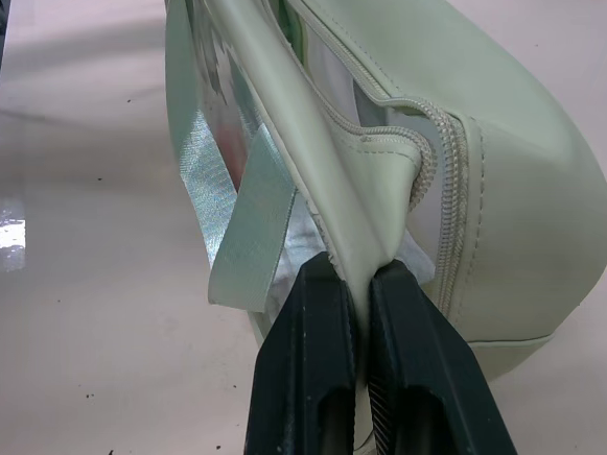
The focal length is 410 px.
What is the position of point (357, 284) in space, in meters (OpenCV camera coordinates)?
(0.010, 0.010, 0.075)

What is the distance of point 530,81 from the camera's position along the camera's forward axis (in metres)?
0.113

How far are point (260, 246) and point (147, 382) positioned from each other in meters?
0.126

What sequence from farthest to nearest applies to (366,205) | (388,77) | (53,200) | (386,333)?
(53,200) > (388,77) > (366,205) > (386,333)

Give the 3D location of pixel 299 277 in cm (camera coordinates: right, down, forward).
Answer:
(-0.1, 0.9, 7.8)

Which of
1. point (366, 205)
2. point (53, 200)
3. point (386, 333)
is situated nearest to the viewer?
point (386, 333)

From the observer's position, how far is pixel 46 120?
1.095 ft

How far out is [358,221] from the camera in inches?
3.15

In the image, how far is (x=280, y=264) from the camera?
0.412 feet

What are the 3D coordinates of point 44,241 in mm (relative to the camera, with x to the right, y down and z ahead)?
(-162, 9, 257)

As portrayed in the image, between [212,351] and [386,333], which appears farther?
[212,351]

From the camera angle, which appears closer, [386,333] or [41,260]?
[386,333]

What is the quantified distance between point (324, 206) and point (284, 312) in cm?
2.1

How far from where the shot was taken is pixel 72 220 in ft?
0.877

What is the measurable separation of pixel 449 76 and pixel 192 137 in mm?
129

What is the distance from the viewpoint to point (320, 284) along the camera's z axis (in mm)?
74

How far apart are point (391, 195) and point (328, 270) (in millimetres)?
25

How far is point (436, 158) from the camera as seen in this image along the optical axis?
0.307ft

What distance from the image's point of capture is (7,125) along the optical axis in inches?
12.97

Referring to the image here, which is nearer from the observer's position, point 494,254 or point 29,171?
point 494,254

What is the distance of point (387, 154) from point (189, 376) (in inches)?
6.40

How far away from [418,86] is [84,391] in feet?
0.671

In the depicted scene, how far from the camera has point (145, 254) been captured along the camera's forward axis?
25.1 centimetres
